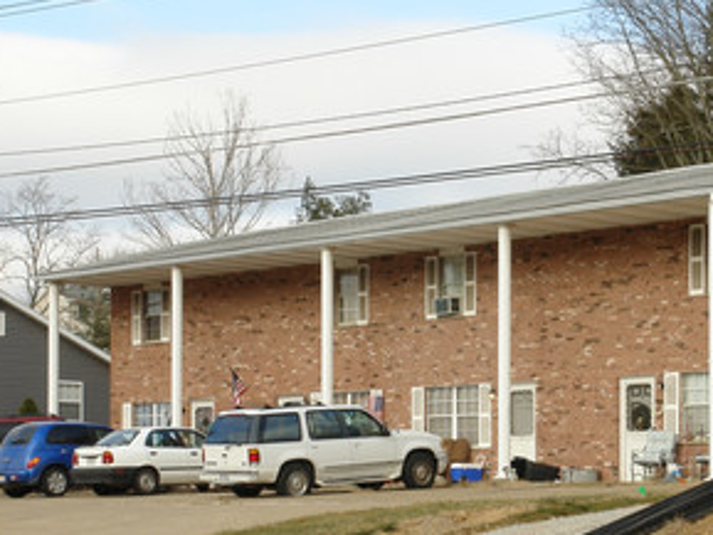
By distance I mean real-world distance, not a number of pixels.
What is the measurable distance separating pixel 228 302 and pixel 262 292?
57.1 inches

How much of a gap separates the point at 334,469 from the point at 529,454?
556 centimetres

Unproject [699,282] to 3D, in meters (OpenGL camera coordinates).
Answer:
(6.73, -0.28, -35.87)

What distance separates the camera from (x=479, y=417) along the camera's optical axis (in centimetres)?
4004

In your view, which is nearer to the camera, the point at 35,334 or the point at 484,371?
the point at 484,371

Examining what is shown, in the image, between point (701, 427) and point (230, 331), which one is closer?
point (701, 427)

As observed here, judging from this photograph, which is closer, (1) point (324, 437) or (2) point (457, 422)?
(1) point (324, 437)

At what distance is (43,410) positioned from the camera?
64106mm

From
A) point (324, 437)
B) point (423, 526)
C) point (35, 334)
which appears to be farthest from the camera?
point (35, 334)

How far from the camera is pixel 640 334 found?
36.8 m

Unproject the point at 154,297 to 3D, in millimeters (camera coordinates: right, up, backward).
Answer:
(-5445, -815, -50644)

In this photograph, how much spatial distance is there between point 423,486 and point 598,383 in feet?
14.6

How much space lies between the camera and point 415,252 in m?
42.6

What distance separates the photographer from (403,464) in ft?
116

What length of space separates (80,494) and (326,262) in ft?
24.7

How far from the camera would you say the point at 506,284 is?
120 ft

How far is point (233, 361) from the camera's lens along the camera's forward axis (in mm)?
47087

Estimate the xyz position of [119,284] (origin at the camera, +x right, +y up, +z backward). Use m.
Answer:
(-6.46, -0.49, -51.44)

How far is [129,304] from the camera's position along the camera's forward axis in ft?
169

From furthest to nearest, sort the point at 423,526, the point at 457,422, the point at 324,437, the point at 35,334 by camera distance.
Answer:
the point at 35,334 → the point at 457,422 → the point at 324,437 → the point at 423,526

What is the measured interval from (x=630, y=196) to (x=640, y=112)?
24.1 meters

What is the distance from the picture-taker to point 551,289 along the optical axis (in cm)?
3881

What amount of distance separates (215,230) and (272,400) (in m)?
28.7
